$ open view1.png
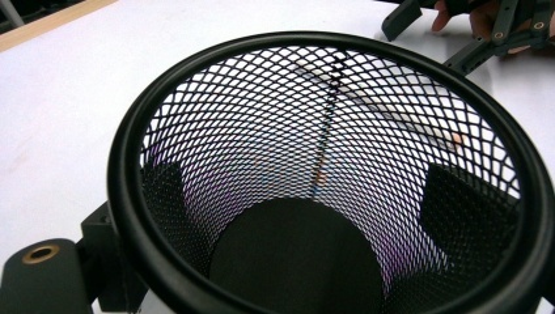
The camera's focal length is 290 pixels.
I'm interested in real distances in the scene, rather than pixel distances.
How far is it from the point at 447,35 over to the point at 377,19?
Roughly 8.0 centimeters

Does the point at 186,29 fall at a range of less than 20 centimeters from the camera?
No

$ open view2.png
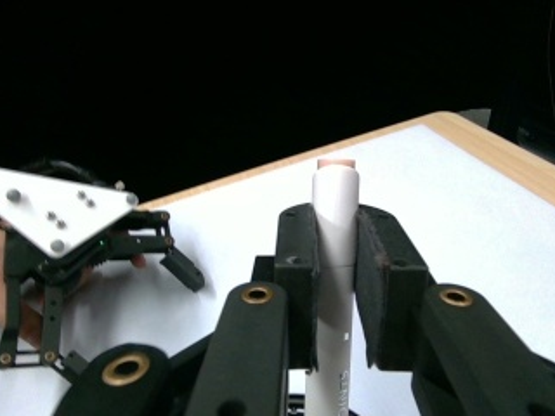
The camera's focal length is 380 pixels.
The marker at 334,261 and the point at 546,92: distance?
Roughly 147.8 centimeters

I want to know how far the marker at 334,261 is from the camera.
Roughly 9.9 centimeters

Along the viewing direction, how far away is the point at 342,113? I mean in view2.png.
Roughly 82.2 centimeters

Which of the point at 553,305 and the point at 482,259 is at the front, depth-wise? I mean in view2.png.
The point at 553,305

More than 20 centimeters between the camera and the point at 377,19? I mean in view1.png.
Yes

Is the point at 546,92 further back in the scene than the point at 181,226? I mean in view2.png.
Yes

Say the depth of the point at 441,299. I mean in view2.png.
Roughly 6.7 centimeters

